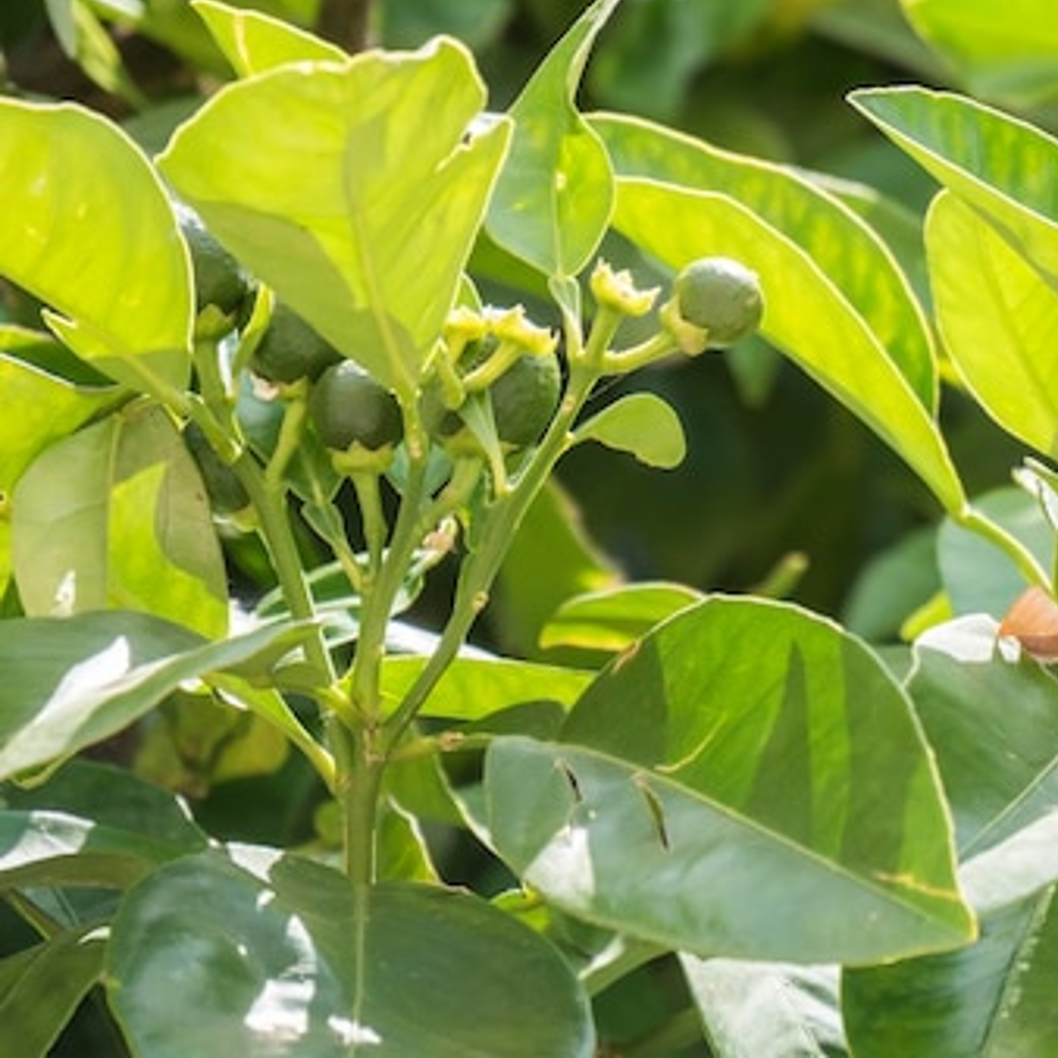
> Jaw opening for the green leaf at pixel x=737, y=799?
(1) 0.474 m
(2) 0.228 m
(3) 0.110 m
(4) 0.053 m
4
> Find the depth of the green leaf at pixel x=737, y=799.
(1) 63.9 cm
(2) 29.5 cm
1
